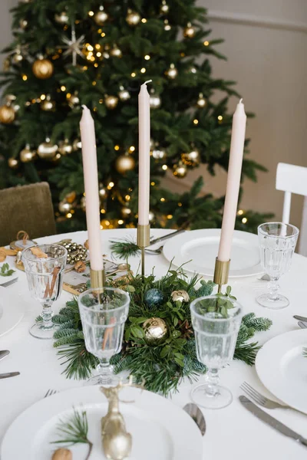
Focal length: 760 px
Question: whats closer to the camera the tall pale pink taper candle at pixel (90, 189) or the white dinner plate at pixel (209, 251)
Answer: The tall pale pink taper candle

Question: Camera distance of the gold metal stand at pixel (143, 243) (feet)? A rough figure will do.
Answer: 4 ft

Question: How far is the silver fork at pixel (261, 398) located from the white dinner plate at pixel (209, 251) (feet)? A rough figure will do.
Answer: 2 ft

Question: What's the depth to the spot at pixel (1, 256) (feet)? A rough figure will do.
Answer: 6 ft

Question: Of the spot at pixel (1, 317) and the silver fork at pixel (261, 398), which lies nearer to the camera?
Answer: The silver fork at pixel (261, 398)

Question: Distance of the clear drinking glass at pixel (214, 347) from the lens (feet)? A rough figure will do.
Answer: 4 ft

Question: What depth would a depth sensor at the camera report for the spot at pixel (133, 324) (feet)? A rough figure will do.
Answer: 4 ft

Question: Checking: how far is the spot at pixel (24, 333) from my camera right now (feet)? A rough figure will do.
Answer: 4 ft

